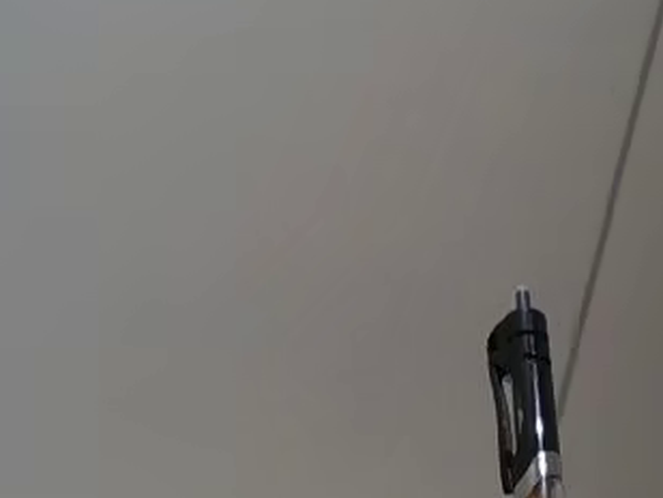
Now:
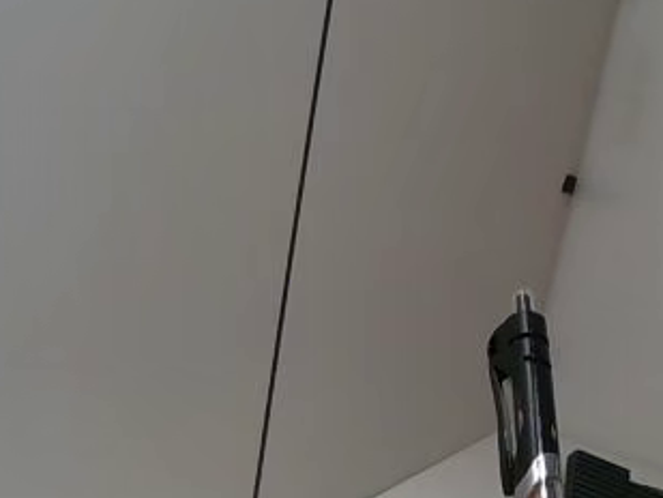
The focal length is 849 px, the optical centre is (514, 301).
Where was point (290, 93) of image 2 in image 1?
[590, 202]
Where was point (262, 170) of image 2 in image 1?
[562, 266]
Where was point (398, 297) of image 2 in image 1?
[657, 384]
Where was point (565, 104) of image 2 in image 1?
out of view
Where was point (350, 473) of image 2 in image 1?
out of view
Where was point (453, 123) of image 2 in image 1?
out of view
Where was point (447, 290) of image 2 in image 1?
out of view
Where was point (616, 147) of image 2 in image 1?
out of view
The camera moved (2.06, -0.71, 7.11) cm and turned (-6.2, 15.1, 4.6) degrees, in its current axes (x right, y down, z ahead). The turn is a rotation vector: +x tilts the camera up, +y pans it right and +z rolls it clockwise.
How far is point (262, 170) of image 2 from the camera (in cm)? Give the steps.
In image 1: (562, 266)
Lens distortion: small
With the camera's turn undone = (562, 266) rotated by (6.2, -15.1, -4.6) degrees = (328, 176)
Disparity in x = 328 - 262 = 66 px
Pixels from centre = 328 - 514 = -186 px
Depth = (focal length * move right - pixels from centre * move ahead) / disparity = (849 * 2.06 - (-186) * 7.11) / 66 = (1748.94 - (-1322.46)) / 66 = 3071.4 / 66 = 46.5 cm
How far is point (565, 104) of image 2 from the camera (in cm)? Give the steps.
In image 1: out of view, so can't triangulate
Depth by eye: about 79.7 cm
